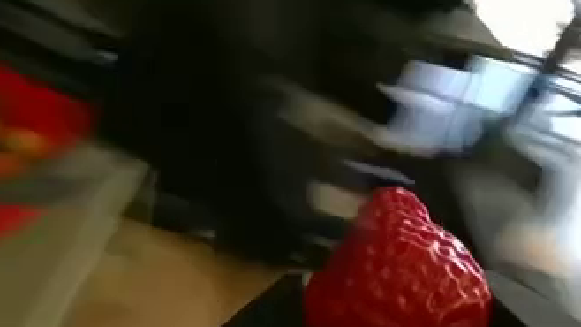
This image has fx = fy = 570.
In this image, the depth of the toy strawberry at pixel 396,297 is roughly eight centimetres.
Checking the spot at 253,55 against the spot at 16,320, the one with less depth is the spot at 253,55.
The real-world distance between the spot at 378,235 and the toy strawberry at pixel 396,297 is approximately one centimetre.
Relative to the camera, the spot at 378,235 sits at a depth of nine centimetres.
